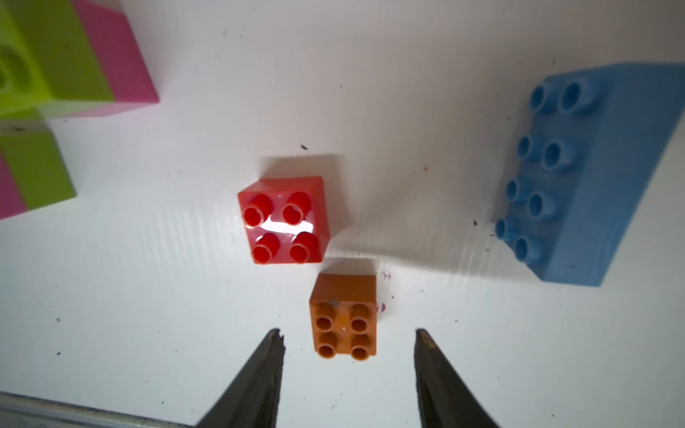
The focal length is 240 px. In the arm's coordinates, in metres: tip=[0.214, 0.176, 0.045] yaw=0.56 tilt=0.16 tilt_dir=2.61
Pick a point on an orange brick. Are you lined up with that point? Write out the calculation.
Orange brick: pixel (343, 315)
Spot straight below the gripper: (349, 322)
Offset right in the picture ≈ -0.003 m
Offset up in the picture ≈ 0.001 m
Picture right, in the arm's axes = (cos(yaw), sin(yaw)) = (cos(0.56), sin(0.56)) = (0.847, 0.531)
Picture up, in the arm's axes = (-sin(yaw), cos(yaw)) = (-0.531, 0.847)
Move = offset right × picture right + offset up × picture up = -0.003 × (0.847, 0.531) + 0.001 × (-0.531, 0.847) = (-0.003, -0.001) m
Target = tip + move = (0.214, 0.176) + (-0.003, -0.001) = (0.211, 0.175) m
Distance to move = √((-0.003)² + (-0.001)²) = 0.003 m
Lined up (within 0.02 m)? 0.003 < 0.02, so yes
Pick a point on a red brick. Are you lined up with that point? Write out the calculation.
Red brick: pixel (285, 218)
Spot straight below the gripper: (349, 322)
Offset right in the picture ≈ -0.026 m
Offset up in the picture ≈ 0.046 m
Picture right, in the arm's axes = (cos(yaw), sin(yaw)) = (cos(0.56), sin(0.56)) = (0.847, 0.531)
Picture up, in the arm's axes = (-sin(yaw), cos(yaw)) = (-0.531, 0.847)
Move = offset right × picture right + offset up × picture up = -0.026 × (0.847, 0.531) + 0.046 × (-0.531, 0.847) = (-0.046, 0.025) m
Target = tip + move = (0.214, 0.176) + (-0.046, 0.025) = (0.168, 0.201) m
Distance to move = √((-0.046)² + 0.025²) = 0.052 m
Lined up (within 0.02 m)? 0.052 ≥ 0.02, so no
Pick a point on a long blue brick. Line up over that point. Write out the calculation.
Long blue brick: pixel (589, 174)
Spot straight below the gripper: (349, 322)
Offset right in the picture ≈ 0.072 m
Offset up in the picture ≈ 0.064 m
Picture right, in the arm's axes = (cos(yaw), sin(yaw)) = (cos(0.56), sin(0.56)) = (0.847, 0.531)
Picture up, in the arm's axes = (-sin(yaw), cos(yaw)) = (-0.531, 0.847)
Move = offset right × picture right + offset up × picture up = 0.072 × (0.847, 0.531) + 0.064 × (-0.531, 0.847) = (0.027, 0.092) m
Target = tip + move = (0.214, 0.176) + (0.027, 0.092) = (0.241, 0.268) m
Distance to move = √(0.027² + 0.092²) = 0.096 m
Lined up already (within 0.02 m)? 0.096 ≥ 0.02, so no
